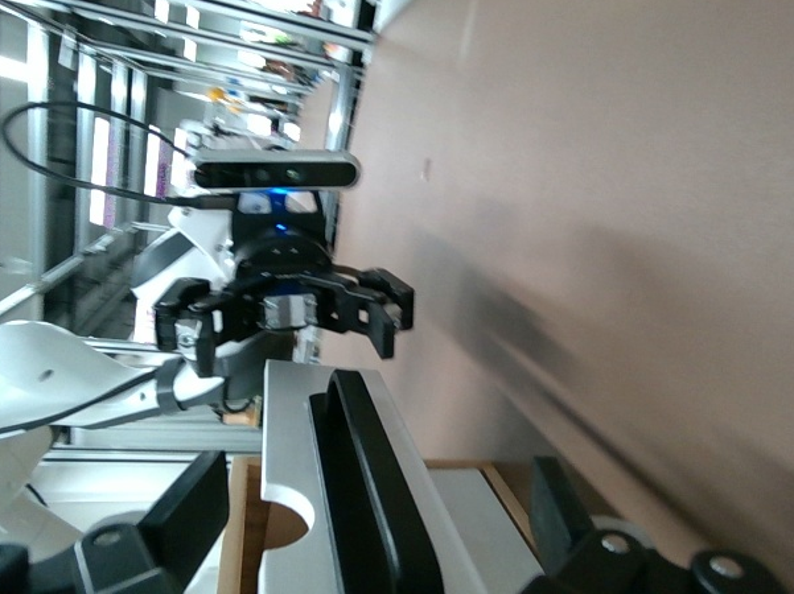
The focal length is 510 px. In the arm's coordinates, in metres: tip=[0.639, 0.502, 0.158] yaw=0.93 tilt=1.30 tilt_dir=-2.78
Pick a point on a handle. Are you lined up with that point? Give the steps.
Handle: pixel (375, 489)
Going straight down, the gripper lands at: (749, 467)
Error right in the picture: about -0.005 m
Error up in the picture: about -0.006 m
Picture right, in the arm's axes = (cos(yaw), sin(yaw)) = (cos(0.93), sin(0.93)) = (0.598, 0.802)
Picture up, in the arm's axes = (-sin(yaw), cos(yaw)) = (-0.802, 0.598)
Move = error right * picture right + error up * picture up = -0.005 * (0.598, 0.802) + (-0.006) * (-0.802, 0.598) = (0.002, -0.008) m
Goal = tip + move = (0.639, 0.502) + (0.002, -0.008) = (0.641, 0.494) m
Distance to move = sqrt(0.002^2 + (-0.008)^2) = 0.008 m
Lined up (within 0.02 m)? 0.008 < 0.02, so yes
